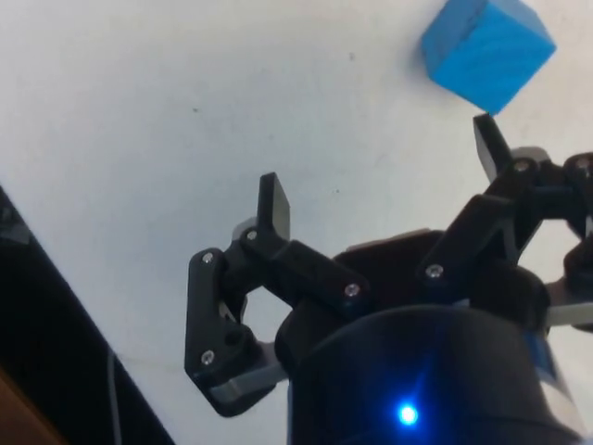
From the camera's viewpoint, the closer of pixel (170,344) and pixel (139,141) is pixel (139,141).
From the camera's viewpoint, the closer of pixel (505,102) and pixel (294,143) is pixel (505,102).
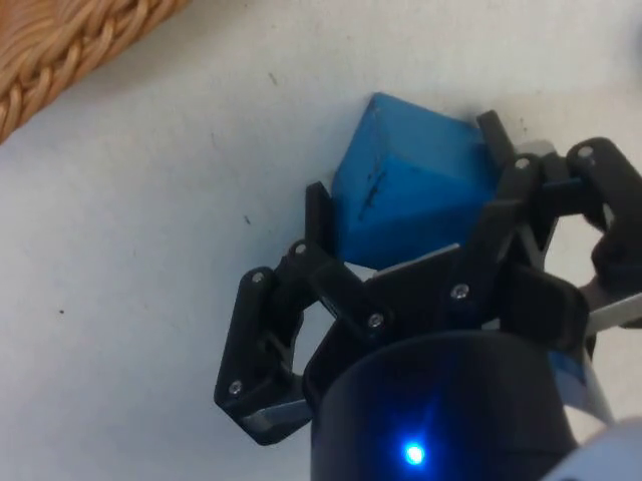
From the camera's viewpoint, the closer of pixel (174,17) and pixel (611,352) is pixel (174,17).
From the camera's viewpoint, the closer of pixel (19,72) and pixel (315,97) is pixel (19,72).
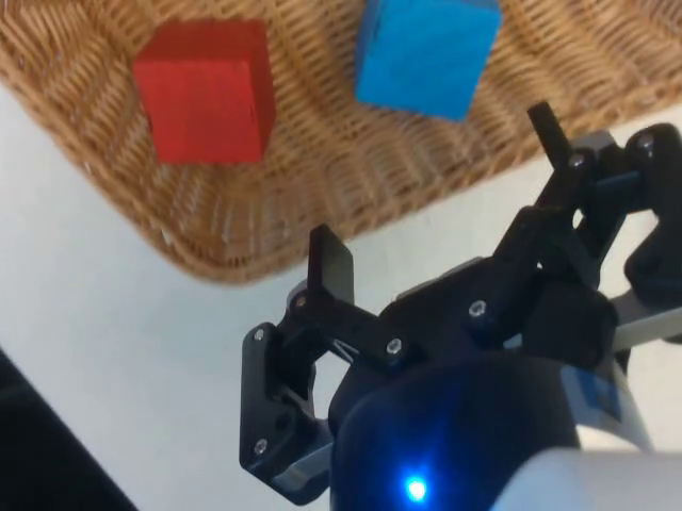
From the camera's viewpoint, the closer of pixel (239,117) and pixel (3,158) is pixel (239,117).
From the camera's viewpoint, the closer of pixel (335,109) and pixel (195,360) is pixel (335,109).
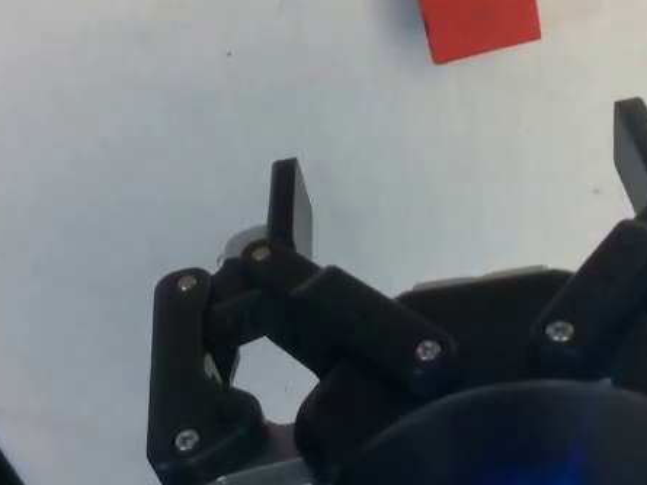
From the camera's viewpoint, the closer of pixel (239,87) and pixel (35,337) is pixel (239,87).
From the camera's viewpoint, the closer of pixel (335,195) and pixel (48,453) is pixel (335,195).
